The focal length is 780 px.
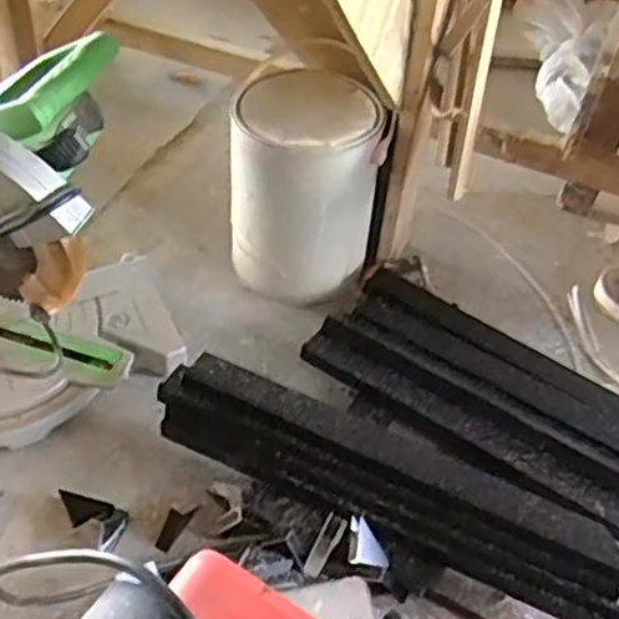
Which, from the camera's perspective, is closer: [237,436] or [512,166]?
[237,436]

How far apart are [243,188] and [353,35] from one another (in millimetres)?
269

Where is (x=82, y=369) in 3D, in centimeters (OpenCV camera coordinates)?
(-23.9, 6.2, 82.2)

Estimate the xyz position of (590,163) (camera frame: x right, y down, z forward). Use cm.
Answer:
(37.4, -19.4, 103.0)

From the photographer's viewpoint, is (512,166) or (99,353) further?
(512,166)

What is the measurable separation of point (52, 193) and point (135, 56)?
2.313 ft

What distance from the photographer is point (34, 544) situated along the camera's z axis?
734mm

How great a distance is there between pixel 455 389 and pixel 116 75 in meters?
0.800

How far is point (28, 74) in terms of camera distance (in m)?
0.750

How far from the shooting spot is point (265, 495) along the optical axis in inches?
30.36

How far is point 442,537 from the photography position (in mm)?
713

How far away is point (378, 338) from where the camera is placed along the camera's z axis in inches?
34.04

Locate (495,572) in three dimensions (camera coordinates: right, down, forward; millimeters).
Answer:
(163, 230, 706)

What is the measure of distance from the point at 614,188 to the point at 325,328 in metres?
0.468

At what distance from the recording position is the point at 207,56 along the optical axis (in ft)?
3.868

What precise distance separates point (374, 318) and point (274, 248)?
0.140 m

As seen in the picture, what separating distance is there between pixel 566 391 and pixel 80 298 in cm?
54.7

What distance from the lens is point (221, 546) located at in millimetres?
756

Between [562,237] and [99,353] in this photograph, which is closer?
[99,353]

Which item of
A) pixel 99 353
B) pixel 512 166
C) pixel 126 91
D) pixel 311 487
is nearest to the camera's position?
pixel 311 487

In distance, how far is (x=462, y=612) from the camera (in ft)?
2.369

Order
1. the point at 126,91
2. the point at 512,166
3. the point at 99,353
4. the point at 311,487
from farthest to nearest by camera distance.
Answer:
the point at 126,91, the point at 512,166, the point at 99,353, the point at 311,487

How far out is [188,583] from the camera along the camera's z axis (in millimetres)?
473
